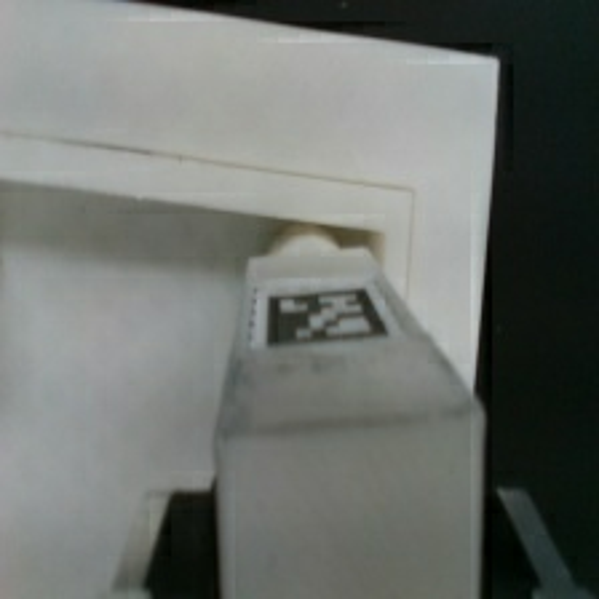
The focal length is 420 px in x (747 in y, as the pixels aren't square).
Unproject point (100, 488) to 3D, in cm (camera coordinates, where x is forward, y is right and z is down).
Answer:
(14.7, -7.0, 3.8)

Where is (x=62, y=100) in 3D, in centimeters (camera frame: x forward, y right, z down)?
(10.9, -6.2, -2.8)

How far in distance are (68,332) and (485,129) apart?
0.436ft

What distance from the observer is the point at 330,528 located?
0.061 meters

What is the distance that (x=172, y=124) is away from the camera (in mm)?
109

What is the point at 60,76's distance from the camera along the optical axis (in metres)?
0.108

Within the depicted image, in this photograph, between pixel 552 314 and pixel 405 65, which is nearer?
pixel 405 65

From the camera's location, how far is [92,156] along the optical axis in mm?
110

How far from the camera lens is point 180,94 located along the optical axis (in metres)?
0.109

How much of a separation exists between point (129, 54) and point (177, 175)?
0.020 meters

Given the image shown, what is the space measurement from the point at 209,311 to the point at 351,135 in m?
0.059

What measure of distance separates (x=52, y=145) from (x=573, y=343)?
0.168m

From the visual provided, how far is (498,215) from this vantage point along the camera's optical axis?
0.469ft

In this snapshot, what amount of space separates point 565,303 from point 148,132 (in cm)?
13.9

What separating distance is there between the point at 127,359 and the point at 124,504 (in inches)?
1.17

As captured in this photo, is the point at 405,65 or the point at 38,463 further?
the point at 38,463

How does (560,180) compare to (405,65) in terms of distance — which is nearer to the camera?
(405,65)

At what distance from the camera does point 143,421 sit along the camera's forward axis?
5.69 inches

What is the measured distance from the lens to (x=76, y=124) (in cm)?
10.9

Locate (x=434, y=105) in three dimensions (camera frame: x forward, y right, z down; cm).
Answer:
(11.1, 3.4, -2.8)

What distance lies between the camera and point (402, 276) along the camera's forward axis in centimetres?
11.5
